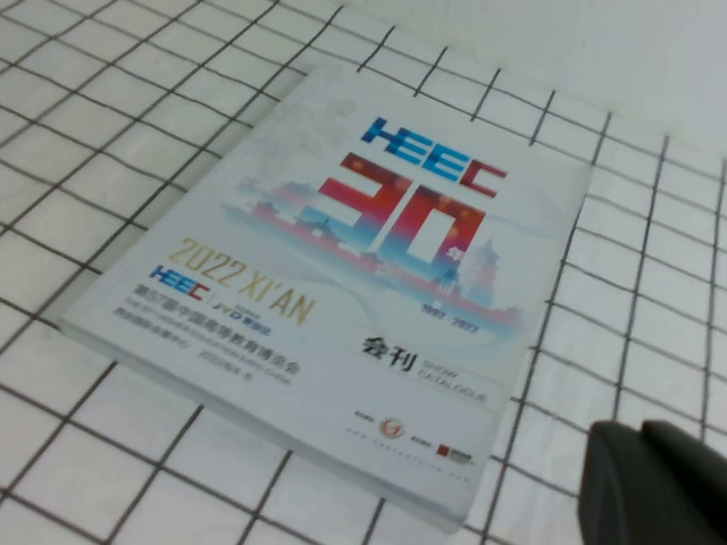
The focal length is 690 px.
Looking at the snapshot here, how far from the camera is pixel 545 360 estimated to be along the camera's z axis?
39.9cm

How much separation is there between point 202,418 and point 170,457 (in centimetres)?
2.4

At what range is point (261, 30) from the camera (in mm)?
568

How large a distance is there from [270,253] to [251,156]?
0.284ft

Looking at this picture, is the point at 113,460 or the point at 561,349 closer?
the point at 113,460

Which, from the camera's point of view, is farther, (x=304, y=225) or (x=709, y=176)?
(x=709, y=176)

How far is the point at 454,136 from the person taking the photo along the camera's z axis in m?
0.505

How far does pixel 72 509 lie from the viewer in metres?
0.302

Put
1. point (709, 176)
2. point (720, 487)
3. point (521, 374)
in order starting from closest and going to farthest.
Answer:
point (720, 487) < point (521, 374) < point (709, 176)

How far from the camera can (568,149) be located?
543mm

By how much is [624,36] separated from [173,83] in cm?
34.5

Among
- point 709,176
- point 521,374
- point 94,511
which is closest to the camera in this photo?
point 94,511

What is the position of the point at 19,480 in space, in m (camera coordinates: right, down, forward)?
(-0.150, 0.085, 0.305)

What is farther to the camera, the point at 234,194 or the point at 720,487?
the point at 234,194

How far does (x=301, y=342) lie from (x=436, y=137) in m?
0.213

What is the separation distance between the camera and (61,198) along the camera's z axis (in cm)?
41.3

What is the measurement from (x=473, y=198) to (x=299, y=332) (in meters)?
0.169

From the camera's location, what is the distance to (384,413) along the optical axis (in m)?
0.340

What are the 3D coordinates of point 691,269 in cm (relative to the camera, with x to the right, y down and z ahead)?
(22.6, -1.2, 47.7)

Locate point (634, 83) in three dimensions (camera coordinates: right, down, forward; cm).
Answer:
(22.0, -16.4, 56.0)

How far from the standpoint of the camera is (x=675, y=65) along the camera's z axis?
0.538 meters

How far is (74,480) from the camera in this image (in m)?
0.309

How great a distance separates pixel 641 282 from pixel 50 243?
1.203 ft
